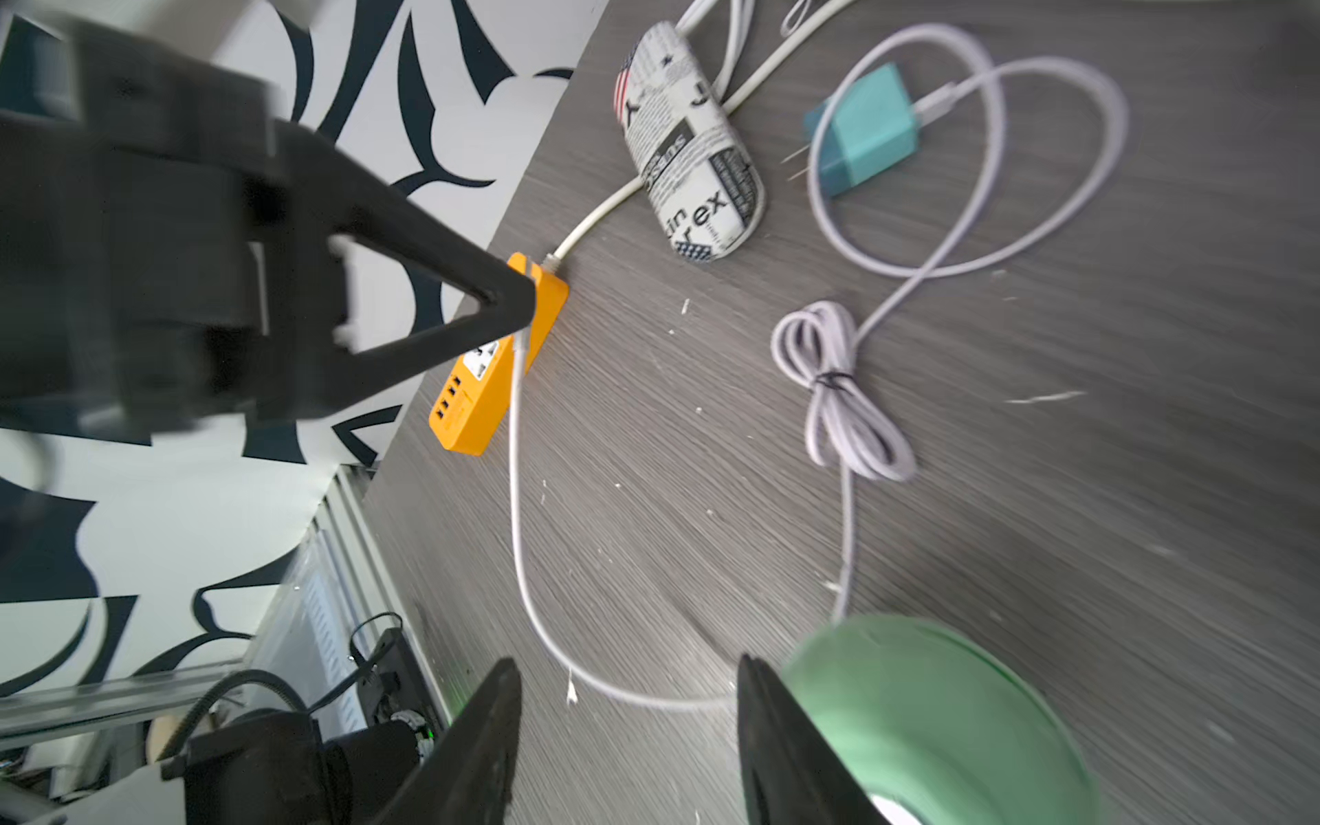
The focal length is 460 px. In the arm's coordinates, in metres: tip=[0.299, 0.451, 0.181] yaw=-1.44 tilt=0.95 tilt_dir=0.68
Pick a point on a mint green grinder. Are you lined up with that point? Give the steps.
Mint green grinder: at (946, 737)
Spot straight below the gripper: (839, 622)
Gap right in the picture ≈ 0.049 m
Gap up in the picture ≈ -0.013 m
Picture right, in the arm's axes = (cos(yaw), sin(yaw)) = (cos(-1.44), sin(-1.44)) = (0.130, -0.991)
Picture up, in the arm's axes = (-sin(yaw), cos(yaw)) = (0.991, 0.130)
Move = gap right × picture right + gap up × picture up = 0.049 × (0.130, -0.991) + (-0.013) × (0.991, 0.130) = (-0.007, -0.050) m
Goal = tip + move = (0.299, 0.451) + (-0.007, -0.050) = (0.292, 0.401) m
Distance to move = √((-0.007)² + (-0.050)²) = 0.050 m
Lined up (within 0.02 m)? 0.050 ≥ 0.02, so no
